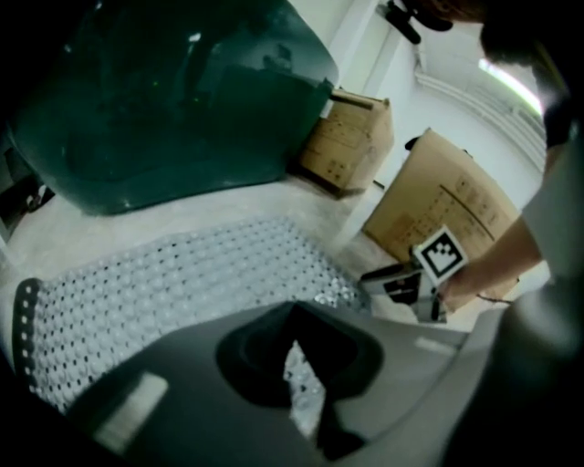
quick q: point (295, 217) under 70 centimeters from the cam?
yes
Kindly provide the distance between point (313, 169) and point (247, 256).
roughly 63.8 centimeters
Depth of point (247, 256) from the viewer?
roughly 25.6 centimeters
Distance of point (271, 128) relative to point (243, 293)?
roughly 43.2 centimeters
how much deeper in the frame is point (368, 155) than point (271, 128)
roughly 22.9 centimeters
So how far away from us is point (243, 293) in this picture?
roughly 20.0 centimeters
